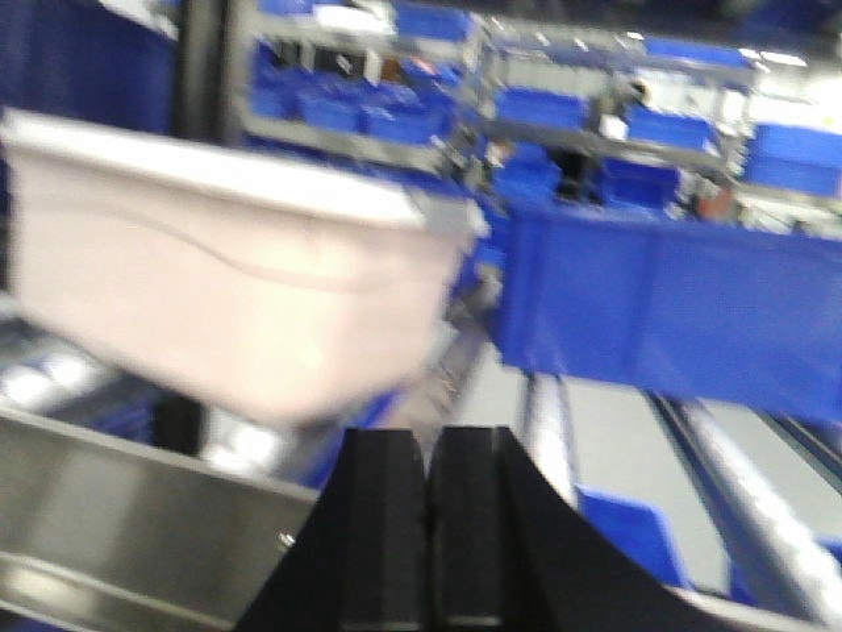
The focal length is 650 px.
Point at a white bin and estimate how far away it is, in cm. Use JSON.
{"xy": [224, 269], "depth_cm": 35.9}
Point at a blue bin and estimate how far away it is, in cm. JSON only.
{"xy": [671, 308], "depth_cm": 62.0}
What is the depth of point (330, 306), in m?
0.359
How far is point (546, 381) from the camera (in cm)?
61.0
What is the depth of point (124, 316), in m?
0.415
